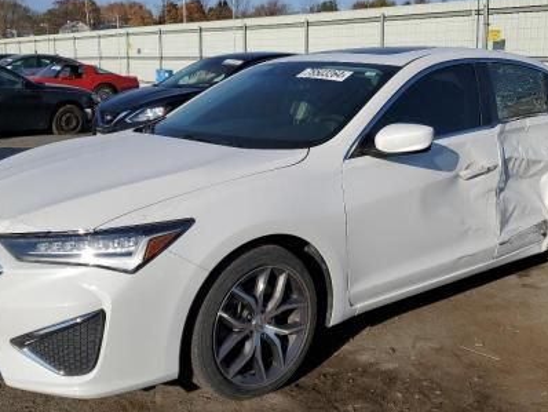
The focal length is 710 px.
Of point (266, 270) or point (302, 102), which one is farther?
point (302, 102)

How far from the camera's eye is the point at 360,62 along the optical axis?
4.23m

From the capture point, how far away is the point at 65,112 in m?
13.9

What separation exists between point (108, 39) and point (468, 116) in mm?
33286

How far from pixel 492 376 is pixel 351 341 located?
80cm

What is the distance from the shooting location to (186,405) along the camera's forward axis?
3.34 metres

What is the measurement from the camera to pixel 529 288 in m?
4.90

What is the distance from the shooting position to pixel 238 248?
10.2ft

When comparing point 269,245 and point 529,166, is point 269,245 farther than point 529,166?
No

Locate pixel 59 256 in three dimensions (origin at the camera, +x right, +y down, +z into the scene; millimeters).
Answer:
(-856, 203, 2840)

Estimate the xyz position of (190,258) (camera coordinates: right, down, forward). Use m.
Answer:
(-0.34, 0.22, 2.93)

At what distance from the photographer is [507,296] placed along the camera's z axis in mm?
4742

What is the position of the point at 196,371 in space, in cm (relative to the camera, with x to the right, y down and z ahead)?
(-34, 72, 312)

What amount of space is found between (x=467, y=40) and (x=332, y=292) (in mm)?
15369

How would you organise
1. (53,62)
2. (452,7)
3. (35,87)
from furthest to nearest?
(53,62) → (452,7) → (35,87)

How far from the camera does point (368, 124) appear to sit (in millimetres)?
3685

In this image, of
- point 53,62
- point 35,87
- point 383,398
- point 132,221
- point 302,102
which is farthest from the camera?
point 53,62

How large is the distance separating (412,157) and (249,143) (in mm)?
872

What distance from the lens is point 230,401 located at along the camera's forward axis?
11.0 ft

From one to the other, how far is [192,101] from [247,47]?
20.4 meters

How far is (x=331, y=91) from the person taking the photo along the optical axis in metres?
4.03

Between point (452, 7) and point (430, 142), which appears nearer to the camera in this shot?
point (430, 142)

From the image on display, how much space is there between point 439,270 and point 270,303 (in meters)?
1.19
